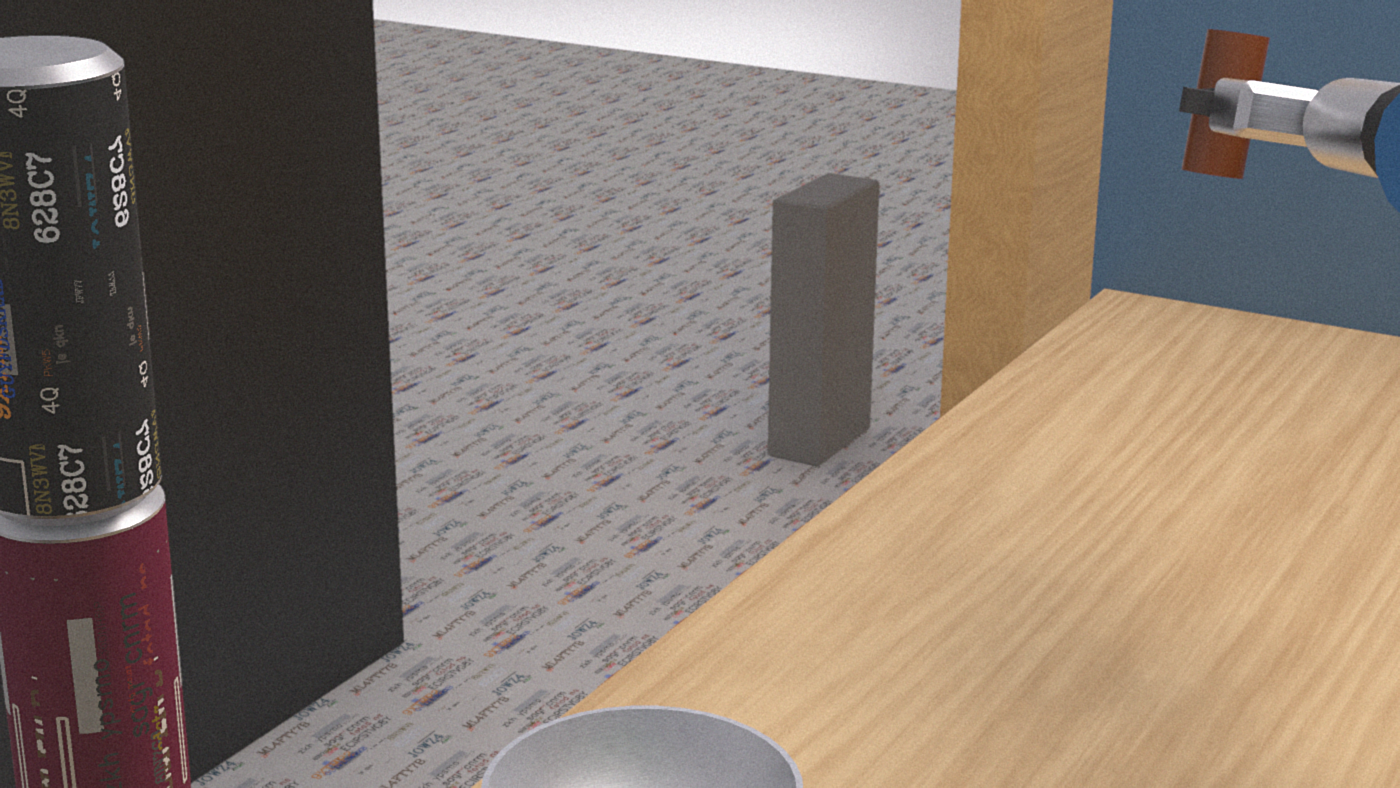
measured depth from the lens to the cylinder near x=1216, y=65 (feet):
3.6
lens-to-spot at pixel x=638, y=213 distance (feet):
14.7
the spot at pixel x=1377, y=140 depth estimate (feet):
2.8
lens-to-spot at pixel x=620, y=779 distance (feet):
3.2
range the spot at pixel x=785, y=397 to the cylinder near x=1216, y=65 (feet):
6.8
